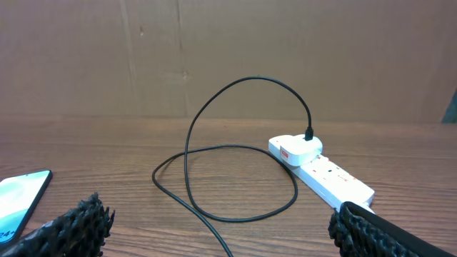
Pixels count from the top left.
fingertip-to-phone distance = 44 centimeters
